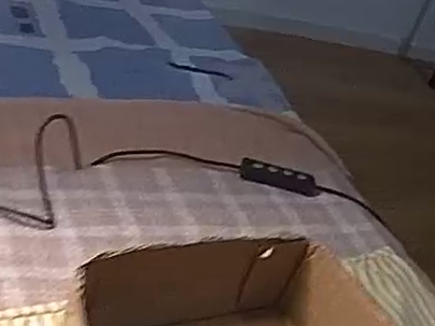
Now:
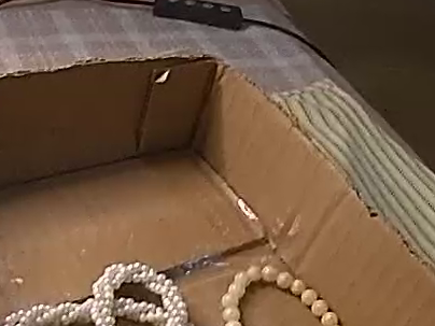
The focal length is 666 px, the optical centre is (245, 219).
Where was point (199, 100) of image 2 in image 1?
[290, 270]
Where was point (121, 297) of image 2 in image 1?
out of view
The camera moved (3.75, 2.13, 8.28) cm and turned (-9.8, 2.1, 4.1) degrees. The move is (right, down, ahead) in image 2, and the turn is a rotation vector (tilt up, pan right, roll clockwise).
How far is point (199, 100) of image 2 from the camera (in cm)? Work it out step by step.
Match in image 1: (290, 270)
Lens distortion: small
Corrected for the turn = (290, 270) rotated by (9.8, -2.1, -4.1) degrees = (265, 153)
Parallax in x = 265 - 199 = 66 px
Pixels from centre = 265 - 245 = 20 px
Depth = (focal length * move right - pixels from centre * move ahead) / parallax = (666 * 3.75 - 20 * 8.28) / 66 = (2497.5 - 165.6) / 66 = 2331.9 / 66 = 35.3 cm
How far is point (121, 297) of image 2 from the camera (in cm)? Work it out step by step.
Match in image 1: out of view, so can't triangulate
Depth by eye ≈ 28.5 cm
